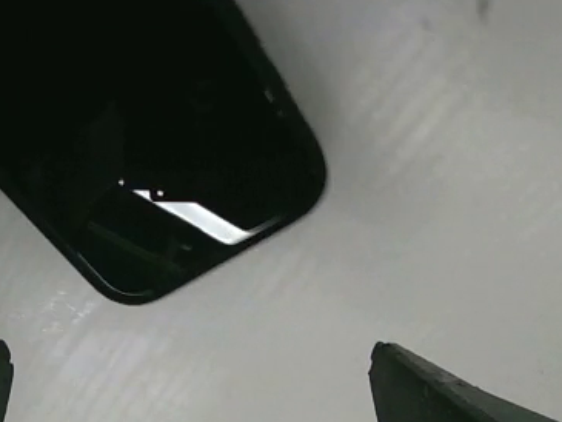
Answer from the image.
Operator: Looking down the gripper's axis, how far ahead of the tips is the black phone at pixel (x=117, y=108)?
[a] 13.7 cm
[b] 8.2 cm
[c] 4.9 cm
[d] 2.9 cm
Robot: c
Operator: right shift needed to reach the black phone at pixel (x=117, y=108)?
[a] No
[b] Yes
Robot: a
